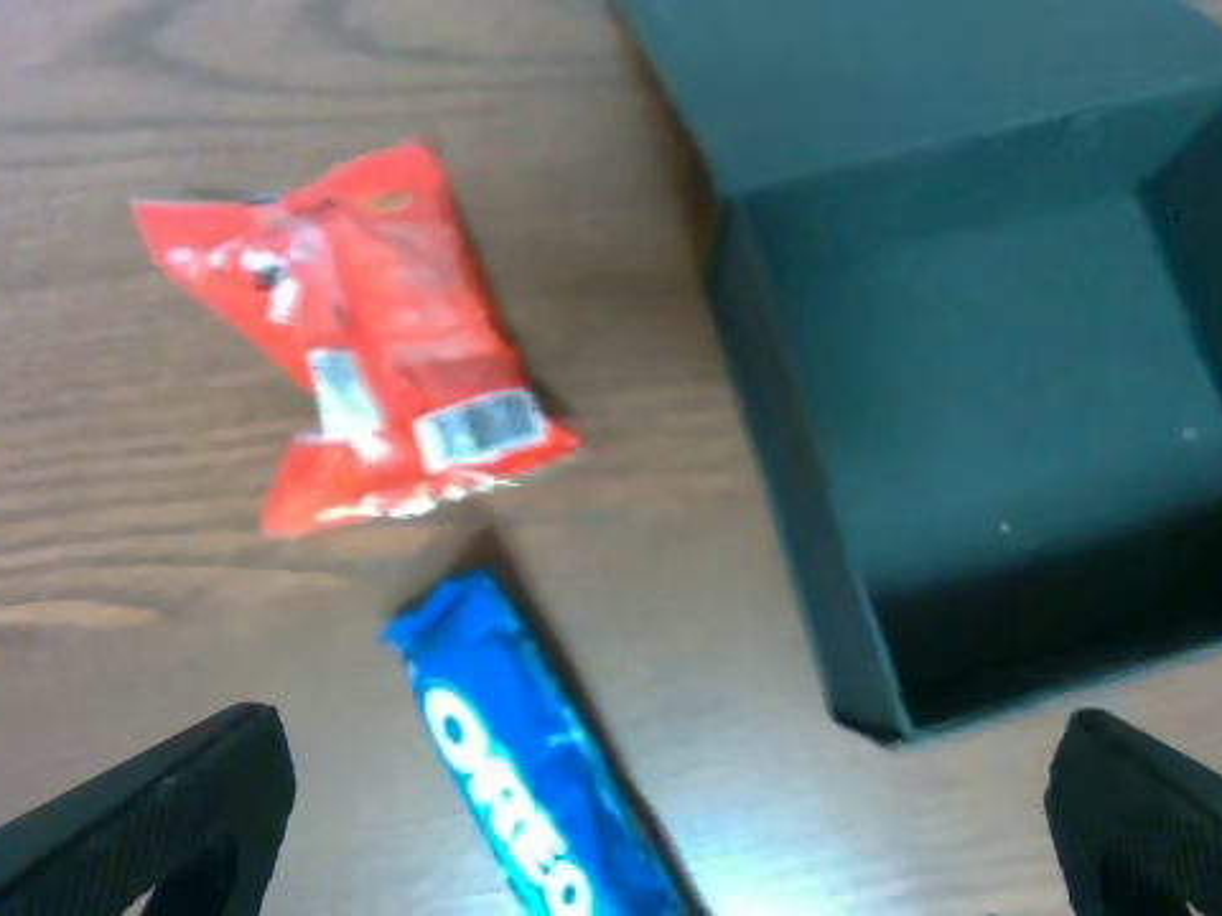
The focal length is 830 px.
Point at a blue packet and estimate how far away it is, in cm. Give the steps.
Position in the image: (574, 851)
Endpoints: (466, 801), (588, 732)
Size in the image = sqrt((588 - 466)^2 + (801 - 732)^2) = 140 px
Actual size: about 4.5 cm
Depth = focal length * actual size / size in the image = 830 * 4.5 / 140 = 26.7 cm
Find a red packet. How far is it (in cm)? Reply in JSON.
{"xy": [337, 270], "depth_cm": 29.7}
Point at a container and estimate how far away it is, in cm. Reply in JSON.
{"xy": [1095, 454], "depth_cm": 33.6}
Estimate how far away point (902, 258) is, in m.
0.35
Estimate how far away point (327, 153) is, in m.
0.35
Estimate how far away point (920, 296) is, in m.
0.35
